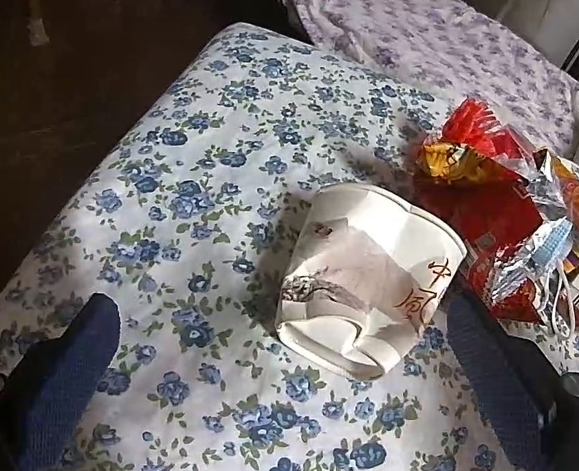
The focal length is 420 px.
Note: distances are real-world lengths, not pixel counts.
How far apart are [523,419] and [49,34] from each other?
1.44m

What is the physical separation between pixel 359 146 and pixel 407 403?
18.7 cm

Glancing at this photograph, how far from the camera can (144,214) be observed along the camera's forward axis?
0.755 feet

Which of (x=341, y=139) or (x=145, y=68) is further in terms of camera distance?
(x=145, y=68)

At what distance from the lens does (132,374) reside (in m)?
0.18

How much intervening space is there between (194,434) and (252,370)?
0.04m

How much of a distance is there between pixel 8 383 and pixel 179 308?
0.448 ft

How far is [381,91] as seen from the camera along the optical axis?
355 mm

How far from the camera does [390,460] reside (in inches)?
7.21

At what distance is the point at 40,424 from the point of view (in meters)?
0.07

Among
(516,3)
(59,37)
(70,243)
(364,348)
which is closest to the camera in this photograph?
(364,348)

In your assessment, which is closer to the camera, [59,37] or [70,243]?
[70,243]

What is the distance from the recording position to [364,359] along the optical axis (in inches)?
7.22

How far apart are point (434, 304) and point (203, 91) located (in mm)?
219

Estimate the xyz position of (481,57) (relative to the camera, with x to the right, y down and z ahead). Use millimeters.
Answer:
(511, -454, 964)

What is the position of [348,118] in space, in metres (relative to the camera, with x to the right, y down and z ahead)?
(0.047, -0.092, 0.324)

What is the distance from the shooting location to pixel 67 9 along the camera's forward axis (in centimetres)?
116.7

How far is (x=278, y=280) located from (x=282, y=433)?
3.24 inches

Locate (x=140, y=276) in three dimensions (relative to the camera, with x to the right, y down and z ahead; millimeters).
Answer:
(-76, 22, 209)

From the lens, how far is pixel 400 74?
2.358ft

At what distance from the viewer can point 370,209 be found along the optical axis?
21.2 centimetres

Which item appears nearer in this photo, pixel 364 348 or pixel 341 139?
pixel 364 348

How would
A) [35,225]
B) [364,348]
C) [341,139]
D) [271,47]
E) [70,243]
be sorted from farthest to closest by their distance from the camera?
[35,225] → [271,47] → [341,139] → [70,243] → [364,348]
